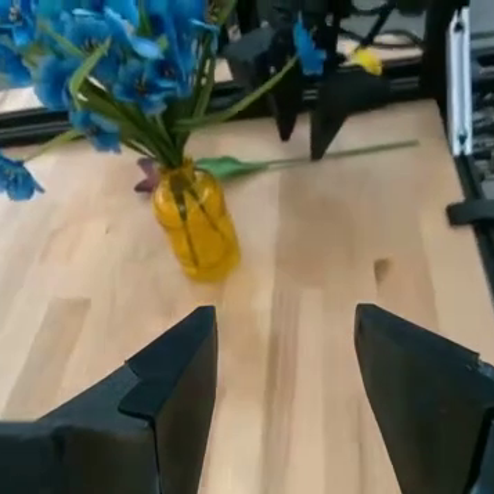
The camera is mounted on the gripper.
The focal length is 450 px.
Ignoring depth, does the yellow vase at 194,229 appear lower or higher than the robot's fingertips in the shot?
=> higher
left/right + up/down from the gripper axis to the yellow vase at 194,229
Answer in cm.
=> left 5.2, down 5.8
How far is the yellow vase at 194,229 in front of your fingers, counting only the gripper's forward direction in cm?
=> 27.7
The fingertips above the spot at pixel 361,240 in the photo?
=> no
